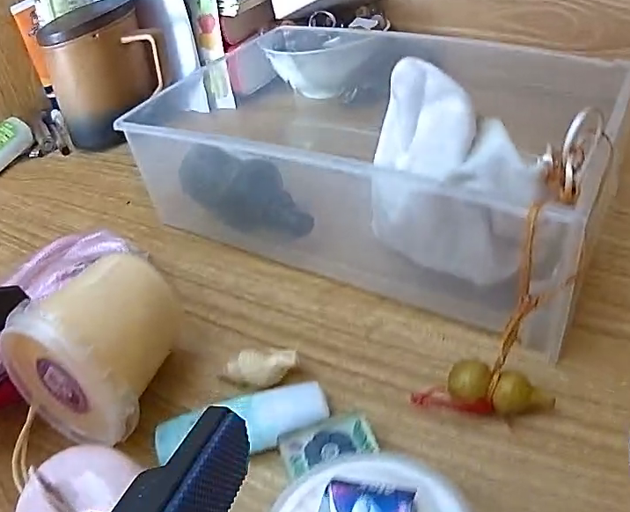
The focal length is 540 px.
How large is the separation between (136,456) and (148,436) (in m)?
0.010

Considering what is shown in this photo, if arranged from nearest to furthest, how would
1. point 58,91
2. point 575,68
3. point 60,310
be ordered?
point 60,310
point 575,68
point 58,91

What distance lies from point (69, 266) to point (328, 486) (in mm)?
200

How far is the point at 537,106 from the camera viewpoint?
0.994 feet

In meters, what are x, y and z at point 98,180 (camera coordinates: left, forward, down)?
(0.173, 0.405, -0.059)

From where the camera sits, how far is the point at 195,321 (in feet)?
0.880

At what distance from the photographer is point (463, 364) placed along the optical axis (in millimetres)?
199

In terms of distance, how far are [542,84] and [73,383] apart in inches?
11.39

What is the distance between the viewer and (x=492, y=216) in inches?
7.14

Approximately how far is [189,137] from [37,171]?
268 mm

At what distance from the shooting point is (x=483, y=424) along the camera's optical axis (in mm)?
195

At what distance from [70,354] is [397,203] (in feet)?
0.445

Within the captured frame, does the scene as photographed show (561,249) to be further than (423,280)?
No

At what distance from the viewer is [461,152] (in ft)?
0.617

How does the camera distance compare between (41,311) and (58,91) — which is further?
(58,91)

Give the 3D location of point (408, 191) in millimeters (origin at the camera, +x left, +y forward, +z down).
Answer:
(-34, 198, -24)

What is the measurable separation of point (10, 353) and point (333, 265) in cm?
15.5

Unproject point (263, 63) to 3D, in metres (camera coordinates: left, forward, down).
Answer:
(0.043, 0.391, -0.143)

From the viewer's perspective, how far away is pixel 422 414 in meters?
0.204

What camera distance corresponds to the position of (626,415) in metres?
0.181

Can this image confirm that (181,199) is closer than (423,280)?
No

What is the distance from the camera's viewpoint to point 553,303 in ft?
0.624

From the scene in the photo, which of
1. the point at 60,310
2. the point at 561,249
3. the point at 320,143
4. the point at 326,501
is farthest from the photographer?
the point at 320,143
